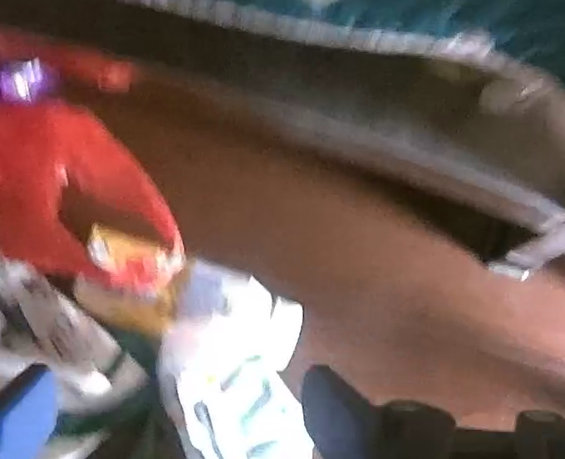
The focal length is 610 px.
depth to the spot at pixel (395, 70) (mm) ... 341
the spot at pixel (164, 11) distance to camera (mm) ... 323
nearest pick (the spot at pixel (334, 178), the spot at pixel (364, 100)) ... spot at pixel (364, 100)
